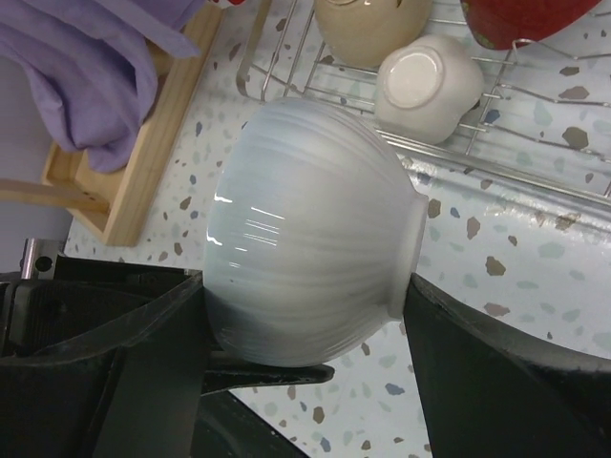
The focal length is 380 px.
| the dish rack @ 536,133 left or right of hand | Right. |
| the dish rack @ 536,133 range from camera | 12.9 inches. |
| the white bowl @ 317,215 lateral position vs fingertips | Right: 0.1 inches. |
